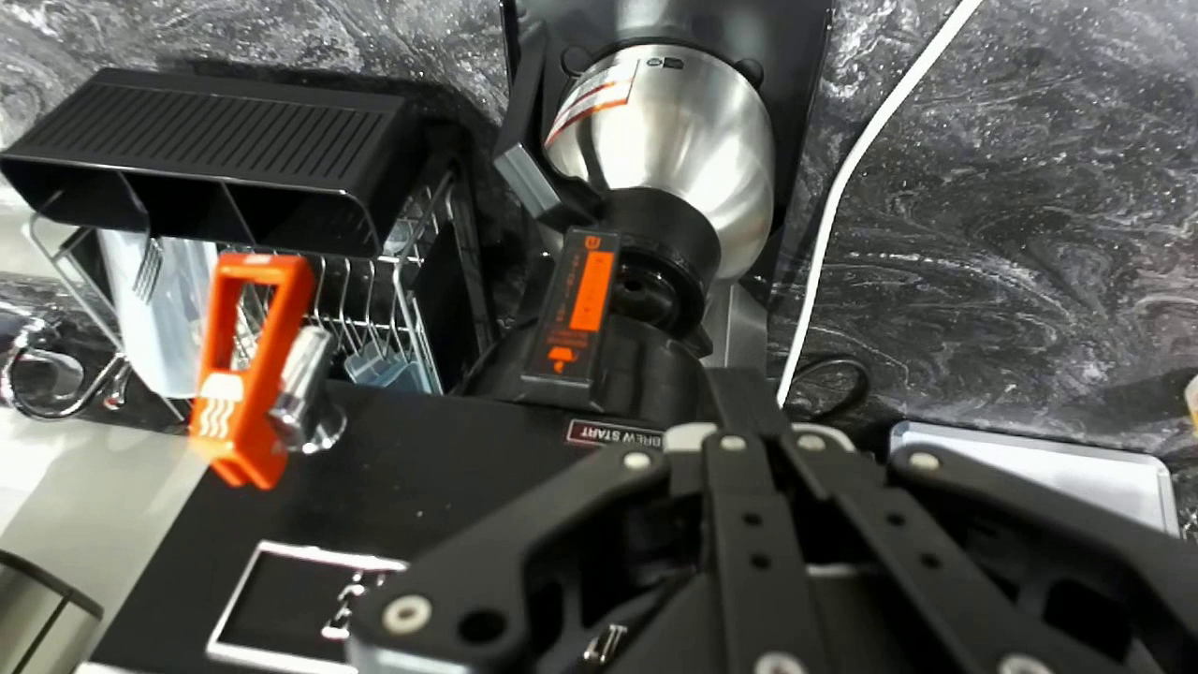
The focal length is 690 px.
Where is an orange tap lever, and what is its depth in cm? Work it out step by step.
Location: (235, 438)
Edges: (231, 484), (268, 254)
Size in pixels = sqrt((268 - 231)^2 + (484 - 254)^2) = 233 px
Physical size ≈ 6.6 cm
Distance from the camera = focal length * physical size / size in pixels = 690 * 6.6 / 233 = 19.5 cm
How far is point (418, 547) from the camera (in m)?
0.20
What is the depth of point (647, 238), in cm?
38.8
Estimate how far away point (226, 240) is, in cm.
46.1
